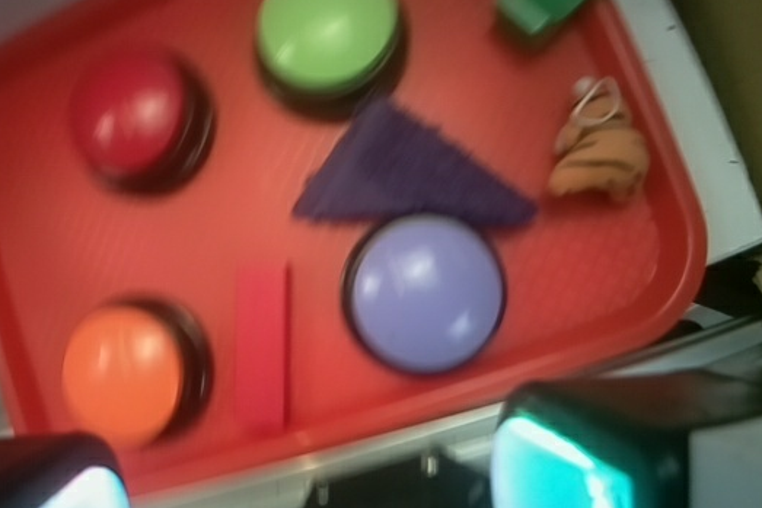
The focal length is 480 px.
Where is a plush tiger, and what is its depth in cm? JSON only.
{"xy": [598, 159], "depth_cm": 21.3}
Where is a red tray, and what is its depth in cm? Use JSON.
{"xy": [42, 270], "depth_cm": 30.2}
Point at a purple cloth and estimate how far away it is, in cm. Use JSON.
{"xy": [414, 176], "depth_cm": 25.0}
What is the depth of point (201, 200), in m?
0.28
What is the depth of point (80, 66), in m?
0.30
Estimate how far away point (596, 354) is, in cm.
24.2
